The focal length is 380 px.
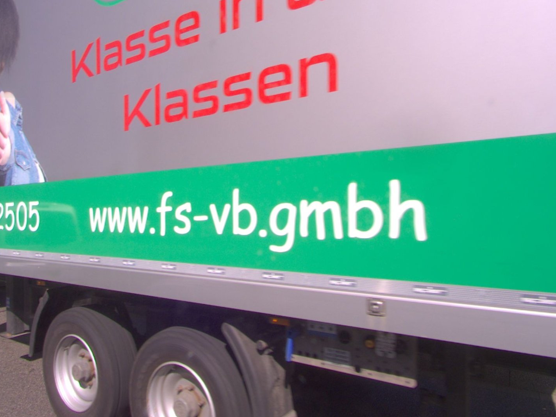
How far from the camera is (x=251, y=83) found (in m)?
1.57

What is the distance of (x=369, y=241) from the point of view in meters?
1.74

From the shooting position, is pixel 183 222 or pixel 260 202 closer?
pixel 260 202

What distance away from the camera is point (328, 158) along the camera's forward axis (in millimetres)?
1464

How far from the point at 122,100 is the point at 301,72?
1.20 meters

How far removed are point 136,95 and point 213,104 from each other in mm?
533

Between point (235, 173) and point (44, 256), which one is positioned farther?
point (44, 256)

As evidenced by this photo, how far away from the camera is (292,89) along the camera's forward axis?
60.4 inches

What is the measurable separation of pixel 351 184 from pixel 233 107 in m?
0.77

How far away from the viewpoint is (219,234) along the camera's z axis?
1.87m

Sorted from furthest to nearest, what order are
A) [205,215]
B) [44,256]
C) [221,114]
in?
[44,256] > [205,215] > [221,114]

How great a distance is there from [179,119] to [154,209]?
493mm

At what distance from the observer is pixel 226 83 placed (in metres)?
1.64

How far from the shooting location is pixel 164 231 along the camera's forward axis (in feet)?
6.61

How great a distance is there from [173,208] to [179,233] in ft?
0.44

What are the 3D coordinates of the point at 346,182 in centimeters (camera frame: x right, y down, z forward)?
(25, -9, 143)

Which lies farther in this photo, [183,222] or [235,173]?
[183,222]

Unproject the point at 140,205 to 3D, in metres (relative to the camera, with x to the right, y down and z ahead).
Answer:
(-0.78, -0.02, 2.13)

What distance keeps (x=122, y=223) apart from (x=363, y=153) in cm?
147

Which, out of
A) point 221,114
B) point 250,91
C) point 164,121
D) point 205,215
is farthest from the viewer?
point 164,121

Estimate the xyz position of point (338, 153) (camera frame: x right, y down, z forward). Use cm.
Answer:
(22, -20, 144)

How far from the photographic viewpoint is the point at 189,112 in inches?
76.8

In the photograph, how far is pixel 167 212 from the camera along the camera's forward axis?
2.02 meters
